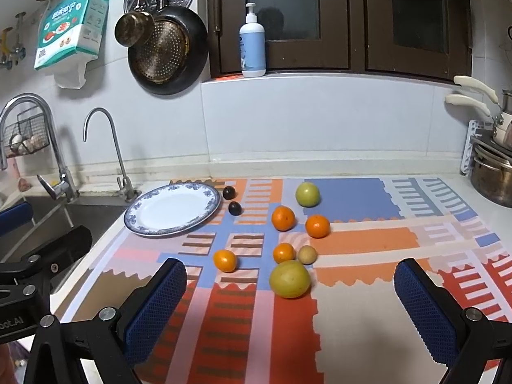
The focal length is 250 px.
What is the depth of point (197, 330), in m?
0.248
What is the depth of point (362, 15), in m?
0.523
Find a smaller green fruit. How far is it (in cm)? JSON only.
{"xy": [308, 195], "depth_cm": 48.4}
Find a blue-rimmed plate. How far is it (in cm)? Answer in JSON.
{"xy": [174, 208], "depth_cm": 49.7}
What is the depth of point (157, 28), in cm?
43.4
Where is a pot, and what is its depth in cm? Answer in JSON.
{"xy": [501, 182], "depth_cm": 44.4}
